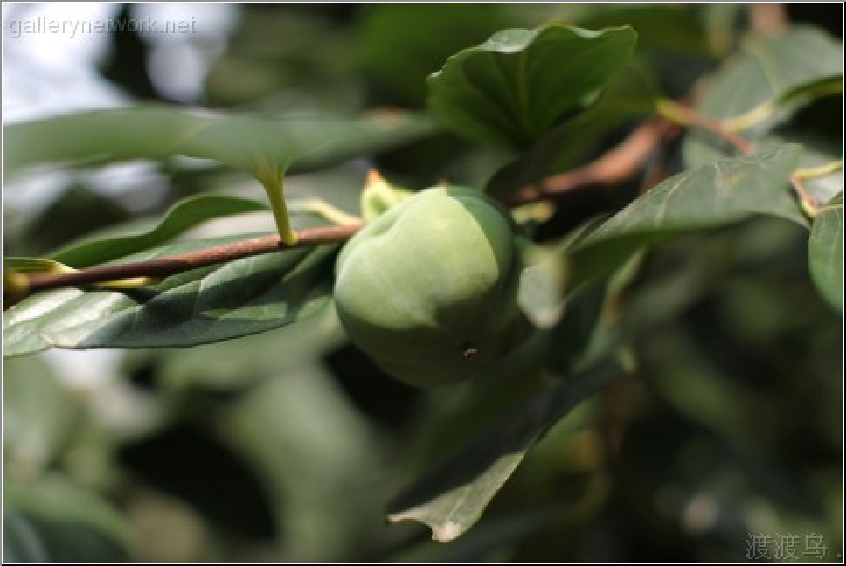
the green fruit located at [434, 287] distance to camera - 41 cm
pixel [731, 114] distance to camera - 55 cm
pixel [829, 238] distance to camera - 40 cm
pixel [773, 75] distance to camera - 57 cm
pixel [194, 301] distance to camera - 43 cm
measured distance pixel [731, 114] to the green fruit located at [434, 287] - 18 cm
